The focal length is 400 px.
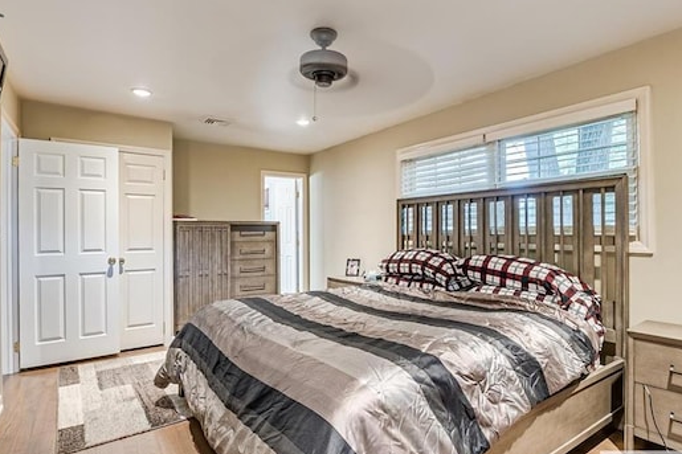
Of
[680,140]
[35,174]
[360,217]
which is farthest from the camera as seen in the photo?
[360,217]

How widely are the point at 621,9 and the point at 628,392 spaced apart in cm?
210

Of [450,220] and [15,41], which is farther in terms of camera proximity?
[450,220]

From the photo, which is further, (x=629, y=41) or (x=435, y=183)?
(x=435, y=183)

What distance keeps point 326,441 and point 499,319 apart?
125 cm

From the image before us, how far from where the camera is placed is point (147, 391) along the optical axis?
10.2 feet

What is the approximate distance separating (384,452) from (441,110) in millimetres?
3296

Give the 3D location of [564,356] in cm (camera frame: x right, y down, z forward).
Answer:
(115, 66, 203)

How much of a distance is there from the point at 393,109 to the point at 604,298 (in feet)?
7.87

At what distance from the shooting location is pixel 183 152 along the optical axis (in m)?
5.12

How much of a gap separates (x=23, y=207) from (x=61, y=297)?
870mm

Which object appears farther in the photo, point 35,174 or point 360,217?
point 360,217

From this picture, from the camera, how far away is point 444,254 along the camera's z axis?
132 inches

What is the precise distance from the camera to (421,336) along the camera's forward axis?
1.85 metres

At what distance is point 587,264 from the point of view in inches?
107

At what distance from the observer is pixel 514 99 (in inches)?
128

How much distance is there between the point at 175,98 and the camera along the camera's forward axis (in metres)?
3.62

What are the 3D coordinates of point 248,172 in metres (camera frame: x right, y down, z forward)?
(-1.29, -0.76, 5.59)

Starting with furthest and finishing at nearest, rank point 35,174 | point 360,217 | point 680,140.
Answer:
1. point 360,217
2. point 35,174
3. point 680,140

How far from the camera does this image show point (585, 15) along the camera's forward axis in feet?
7.28

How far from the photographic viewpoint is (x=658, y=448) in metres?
2.24

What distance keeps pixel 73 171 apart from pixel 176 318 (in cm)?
185

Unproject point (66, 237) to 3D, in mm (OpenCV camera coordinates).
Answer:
(-2556, 99, 3764)
